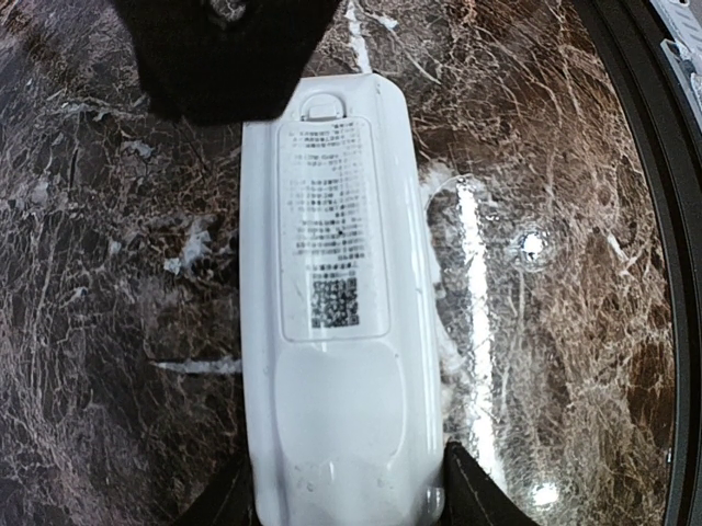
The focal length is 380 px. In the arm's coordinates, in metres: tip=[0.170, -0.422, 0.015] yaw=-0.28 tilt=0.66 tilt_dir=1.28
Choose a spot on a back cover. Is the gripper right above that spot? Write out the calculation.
Back cover: at (335, 218)
Going straight down, the gripper lands at: (350, 463)
Offset right in the picture ≈ -0.003 m
Offset up in the picture ≈ 0.062 m
Picture right, in the arm's axes = (cos(yaw), sin(yaw)) = (cos(-0.28), sin(-0.28)) = (0.961, -0.276)
Picture up, in the arm's axes = (-sin(yaw), cos(yaw)) = (0.276, 0.961)
Move = offset right × picture right + offset up × picture up = -0.003 × (0.961, -0.276) + 0.062 × (0.276, 0.961) = (0.014, 0.060) m
Goal = tip + move = (0.170, -0.422) + (0.014, 0.060) = (0.184, -0.362) m
Distance to move = √(0.014² + 0.060²) = 0.062 m
Lined up (within 0.02 m)? 0.062 ≥ 0.02, so no
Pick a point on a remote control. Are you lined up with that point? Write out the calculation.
Remote control: at (340, 318)
Going straight down, the gripper lands at: (350, 463)
Offset right in the picture ≈ -0.002 m
Offset up in the picture ≈ 0.039 m
Picture right, in the arm's axes = (cos(yaw), sin(yaw)) = (cos(-0.28), sin(-0.28)) = (0.961, -0.276)
Picture up, in the arm's axes = (-sin(yaw), cos(yaw)) = (0.276, 0.961)
Move = offset right × picture right + offset up × picture up = -0.002 × (0.961, -0.276) + 0.039 × (0.276, 0.961) = (0.009, 0.038) m
Goal = tip + move = (0.170, -0.422) + (0.009, 0.038) = (0.179, -0.384) m
Distance to move = √(0.009² + 0.038²) = 0.039 m
Lined up (within 0.02 m)? 0.039 ≥ 0.02, so no
